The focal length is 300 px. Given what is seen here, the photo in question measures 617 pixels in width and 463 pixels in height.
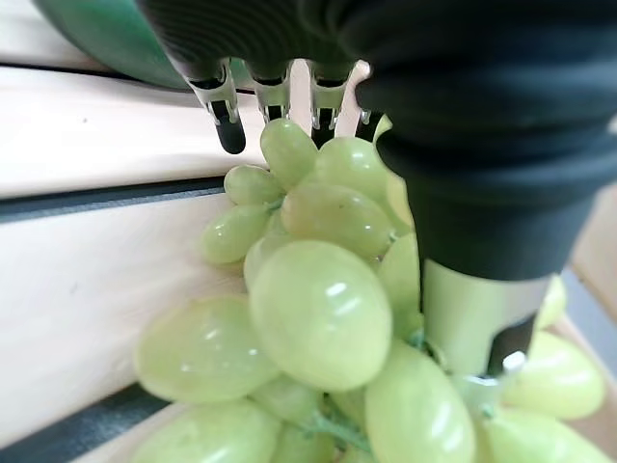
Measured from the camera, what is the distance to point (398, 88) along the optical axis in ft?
0.174

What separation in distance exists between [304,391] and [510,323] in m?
0.054

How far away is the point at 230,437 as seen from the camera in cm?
7.9

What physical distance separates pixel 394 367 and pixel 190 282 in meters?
0.091

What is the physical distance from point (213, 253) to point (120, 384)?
5.8 cm

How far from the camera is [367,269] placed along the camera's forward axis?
81mm

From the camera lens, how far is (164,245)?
0.133 m

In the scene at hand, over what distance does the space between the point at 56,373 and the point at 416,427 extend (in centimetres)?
10.3

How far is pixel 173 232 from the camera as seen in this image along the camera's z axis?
0.140 meters

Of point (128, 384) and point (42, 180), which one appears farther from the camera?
point (42, 180)

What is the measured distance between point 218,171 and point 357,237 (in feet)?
0.359

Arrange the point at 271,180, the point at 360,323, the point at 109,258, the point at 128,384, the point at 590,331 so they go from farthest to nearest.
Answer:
the point at 590,331 → the point at 271,180 → the point at 109,258 → the point at 128,384 → the point at 360,323

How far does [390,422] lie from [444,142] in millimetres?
60

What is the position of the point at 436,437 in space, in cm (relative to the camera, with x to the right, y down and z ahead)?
(2.6, 4.0, 6.4)

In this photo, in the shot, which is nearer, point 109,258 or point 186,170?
point 109,258

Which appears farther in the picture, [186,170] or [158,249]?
[186,170]

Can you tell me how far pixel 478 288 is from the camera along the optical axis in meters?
0.065

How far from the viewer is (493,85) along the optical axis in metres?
0.044

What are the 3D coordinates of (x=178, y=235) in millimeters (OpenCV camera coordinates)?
(-63, -6, 140)

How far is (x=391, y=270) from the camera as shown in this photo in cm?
9.8

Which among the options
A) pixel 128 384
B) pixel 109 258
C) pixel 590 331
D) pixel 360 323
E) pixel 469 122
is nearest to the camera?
pixel 469 122

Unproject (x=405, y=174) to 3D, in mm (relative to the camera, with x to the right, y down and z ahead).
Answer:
(18, -15, 62)

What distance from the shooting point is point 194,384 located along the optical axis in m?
0.080
